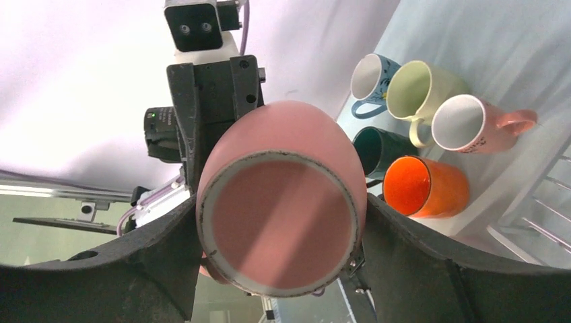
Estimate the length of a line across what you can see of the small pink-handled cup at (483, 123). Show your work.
Physical size: about 5.8 cm
Endpoints: (476, 152), (489, 103)
Size in the image = sqrt((489 - 476)^2 + (152 - 103)^2) = 51 px
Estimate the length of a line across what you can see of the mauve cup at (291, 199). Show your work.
Physical size: about 6.0 cm
Endpoints: (197, 199), (365, 199)
Size in the image = 365 - 197 = 168 px
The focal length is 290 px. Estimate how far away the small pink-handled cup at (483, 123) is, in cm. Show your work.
Distance from the camera = focal length * physical size / size in the image = 290 * 5.8 / 51 = 33.0 cm
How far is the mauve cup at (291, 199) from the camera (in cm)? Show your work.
Distance from the camera = focal length * physical size / size in the image = 290 * 6.0 / 168 = 10.4 cm
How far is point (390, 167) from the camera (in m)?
0.44
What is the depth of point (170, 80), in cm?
22.6
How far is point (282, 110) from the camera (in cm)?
12.4
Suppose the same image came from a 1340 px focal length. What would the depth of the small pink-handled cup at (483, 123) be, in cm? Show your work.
Distance from the camera = focal length * physical size / size in the image = 1340 * 5.8 / 51 = 152.4 cm
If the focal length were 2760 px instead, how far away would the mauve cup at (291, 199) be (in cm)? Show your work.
Distance from the camera = focal length * physical size / size in the image = 2760 * 6.0 / 168 = 98.6 cm
